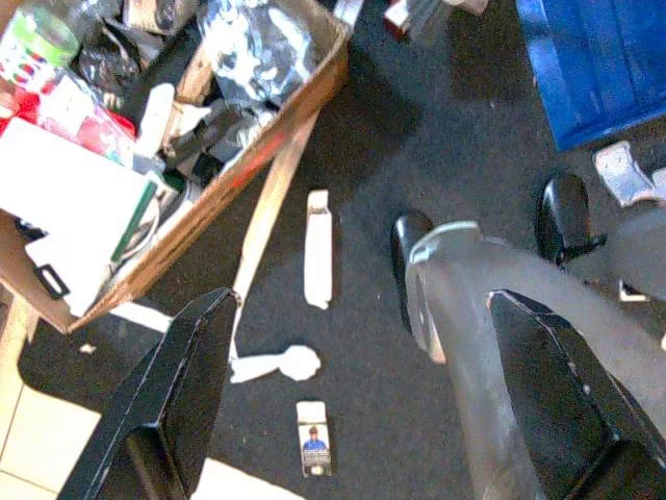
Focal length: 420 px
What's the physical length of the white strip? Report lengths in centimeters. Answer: I'd put the white strip at 18 cm.
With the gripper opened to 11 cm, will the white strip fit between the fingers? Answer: yep
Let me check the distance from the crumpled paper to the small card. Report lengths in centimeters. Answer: That's roughly 16 cm.
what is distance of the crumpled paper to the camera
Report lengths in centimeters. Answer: 65 cm, roughly.
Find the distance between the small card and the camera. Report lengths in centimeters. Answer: Somewhere near 67 cm.
